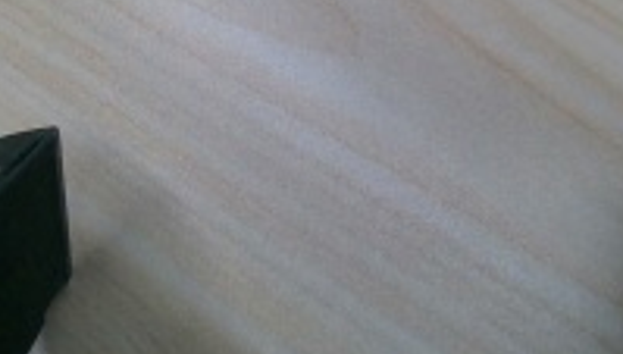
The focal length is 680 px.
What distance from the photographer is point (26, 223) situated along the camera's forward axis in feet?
0.240

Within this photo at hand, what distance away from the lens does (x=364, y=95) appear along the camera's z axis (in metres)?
0.112

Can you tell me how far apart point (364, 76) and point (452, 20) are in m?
0.019

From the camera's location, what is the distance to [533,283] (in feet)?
0.328

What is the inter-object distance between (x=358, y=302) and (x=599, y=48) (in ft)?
0.197

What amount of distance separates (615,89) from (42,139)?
88 millimetres

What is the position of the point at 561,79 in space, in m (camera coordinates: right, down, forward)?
(0.042, -0.016, 0.112)

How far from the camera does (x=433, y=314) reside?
0.098 metres

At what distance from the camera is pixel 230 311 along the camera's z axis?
0.099 m

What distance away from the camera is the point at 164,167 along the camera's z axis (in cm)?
10.7

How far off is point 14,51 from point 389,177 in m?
0.067

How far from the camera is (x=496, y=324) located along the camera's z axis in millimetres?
98

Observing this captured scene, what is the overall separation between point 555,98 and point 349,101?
1.34 inches

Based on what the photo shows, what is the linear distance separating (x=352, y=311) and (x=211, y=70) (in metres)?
0.046

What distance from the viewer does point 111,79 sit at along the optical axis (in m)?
0.113

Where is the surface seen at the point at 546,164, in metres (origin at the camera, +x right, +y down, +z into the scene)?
(0.037, -0.002, 0.107)

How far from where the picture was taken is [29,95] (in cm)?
11.2

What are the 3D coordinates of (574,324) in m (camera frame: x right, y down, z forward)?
(0.037, 0.020, 0.098)
